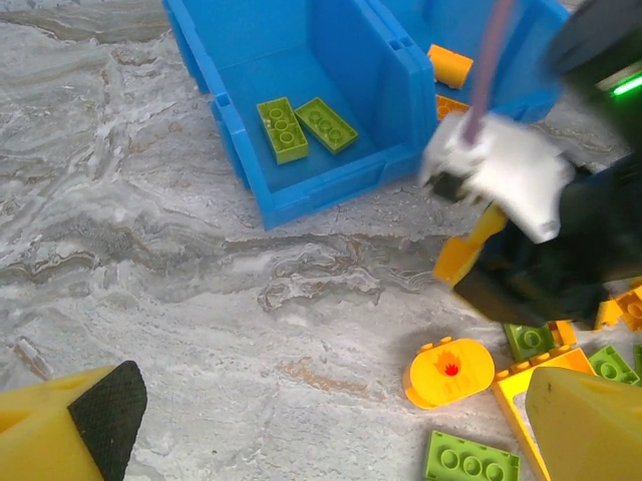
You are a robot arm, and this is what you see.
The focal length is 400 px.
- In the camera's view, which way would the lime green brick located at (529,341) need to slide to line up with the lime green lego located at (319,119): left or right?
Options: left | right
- left
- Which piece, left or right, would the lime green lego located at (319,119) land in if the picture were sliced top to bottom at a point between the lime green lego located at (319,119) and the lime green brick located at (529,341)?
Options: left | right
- left
